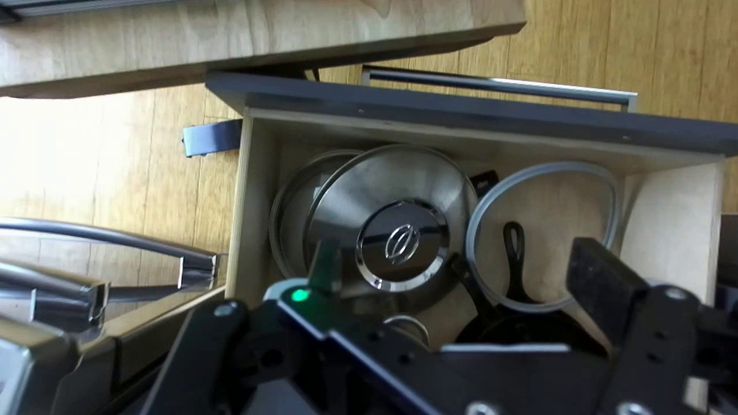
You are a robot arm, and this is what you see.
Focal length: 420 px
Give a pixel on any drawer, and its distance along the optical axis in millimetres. (461, 112), 460 mm
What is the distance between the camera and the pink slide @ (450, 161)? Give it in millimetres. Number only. Not in view.
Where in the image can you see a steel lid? (380, 198)
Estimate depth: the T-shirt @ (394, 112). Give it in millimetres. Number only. Not in frame.
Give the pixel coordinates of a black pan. (524, 331)
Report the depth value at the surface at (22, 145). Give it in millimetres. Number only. 1177
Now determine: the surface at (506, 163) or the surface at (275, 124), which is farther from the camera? surface at (506, 163)
